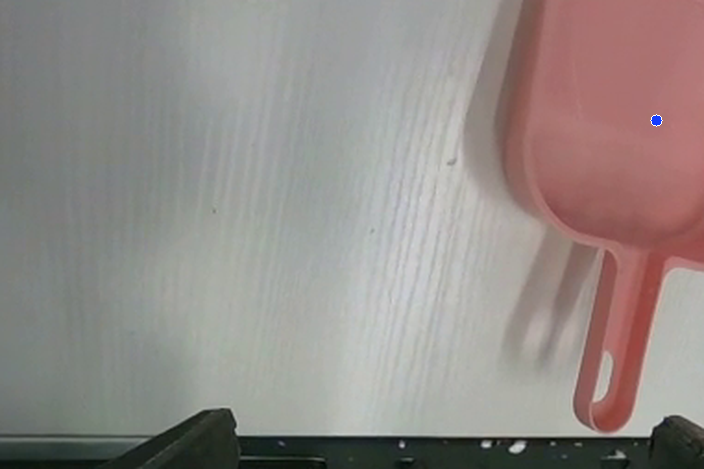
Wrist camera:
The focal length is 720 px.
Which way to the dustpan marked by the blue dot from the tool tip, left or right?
Pretty sure it's right.
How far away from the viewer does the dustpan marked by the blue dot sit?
Close to 12.7 inches.
